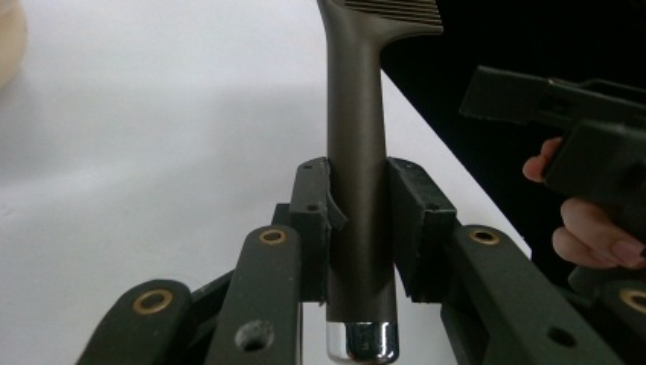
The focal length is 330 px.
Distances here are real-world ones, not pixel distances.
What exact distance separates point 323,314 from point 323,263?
4.11 inches

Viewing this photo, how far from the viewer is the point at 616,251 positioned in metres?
0.166

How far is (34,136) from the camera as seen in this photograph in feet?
0.421

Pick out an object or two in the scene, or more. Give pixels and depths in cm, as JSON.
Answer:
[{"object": "comb handle", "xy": [357, 175], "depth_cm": 8.8}]

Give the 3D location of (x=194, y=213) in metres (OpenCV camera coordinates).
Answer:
(-0.060, 0.014, 0.153)

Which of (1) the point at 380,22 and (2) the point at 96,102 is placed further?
(2) the point at 96,102

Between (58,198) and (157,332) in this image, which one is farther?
(58,198)

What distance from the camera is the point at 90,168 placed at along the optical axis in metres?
0.135

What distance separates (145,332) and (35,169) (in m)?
0.111

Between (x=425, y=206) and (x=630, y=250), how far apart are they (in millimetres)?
160

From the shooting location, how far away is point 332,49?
0.345 ft

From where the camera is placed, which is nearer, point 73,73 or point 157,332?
point 157,332

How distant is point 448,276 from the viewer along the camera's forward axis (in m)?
0.076

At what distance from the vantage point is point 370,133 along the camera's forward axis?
3.61 inches

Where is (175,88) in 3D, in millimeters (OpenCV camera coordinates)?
(-84, -54, 189)

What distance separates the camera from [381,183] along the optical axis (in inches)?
3.53

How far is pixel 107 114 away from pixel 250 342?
0.149m

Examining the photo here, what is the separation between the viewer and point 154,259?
5.17 inches
